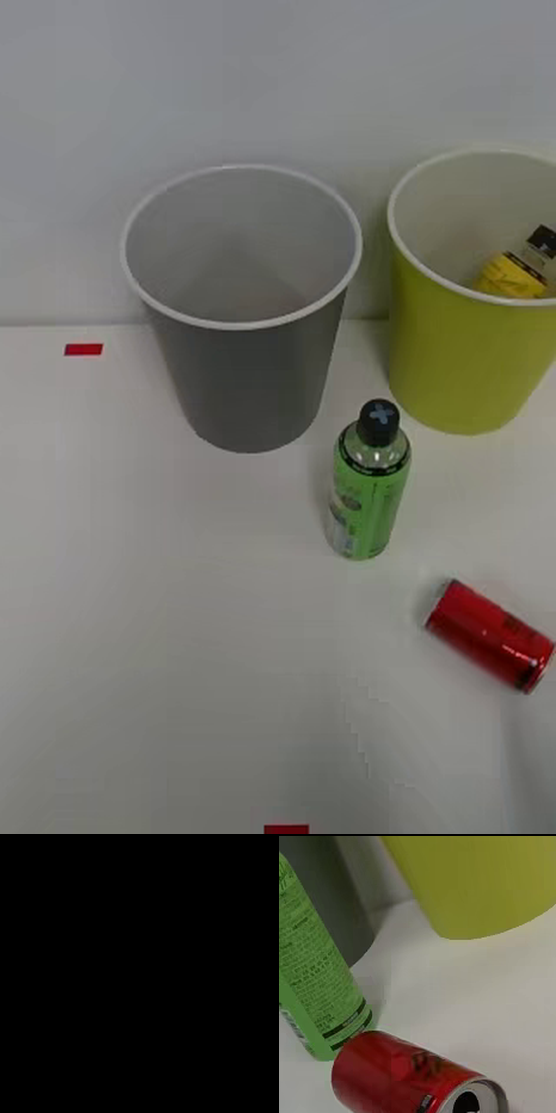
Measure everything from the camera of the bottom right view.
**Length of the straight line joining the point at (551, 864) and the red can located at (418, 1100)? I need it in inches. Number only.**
11.8

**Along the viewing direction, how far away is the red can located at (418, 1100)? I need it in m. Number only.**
0.226

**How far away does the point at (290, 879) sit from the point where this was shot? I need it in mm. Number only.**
337

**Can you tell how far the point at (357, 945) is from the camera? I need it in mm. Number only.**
544

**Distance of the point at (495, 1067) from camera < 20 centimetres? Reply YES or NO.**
NO

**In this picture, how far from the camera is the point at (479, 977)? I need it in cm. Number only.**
39.9

